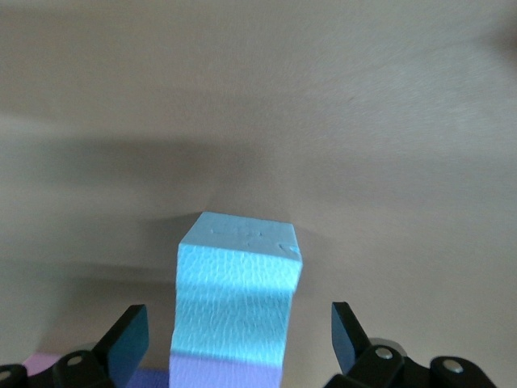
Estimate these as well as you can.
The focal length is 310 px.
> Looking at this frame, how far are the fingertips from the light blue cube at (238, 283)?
2.4 cm
